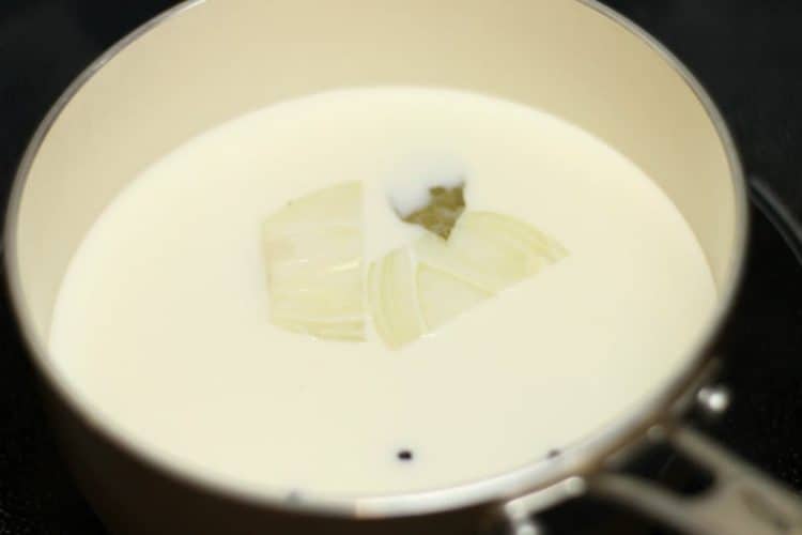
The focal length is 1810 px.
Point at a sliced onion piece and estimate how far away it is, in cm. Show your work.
Pixel: (317, 263)
Endpoints: (315, 336), (320, 190)
Apparent size = √((320 - 315)² + (336 - 190)²) = 146 px
Physical size ≈ 3.7 cm
Distance = focal length · physical size / apparent size = 1810 · 3.7 / 146 = 45.9 cm
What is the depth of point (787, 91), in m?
0.544
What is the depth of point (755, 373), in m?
0.452
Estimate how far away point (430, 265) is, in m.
0.457
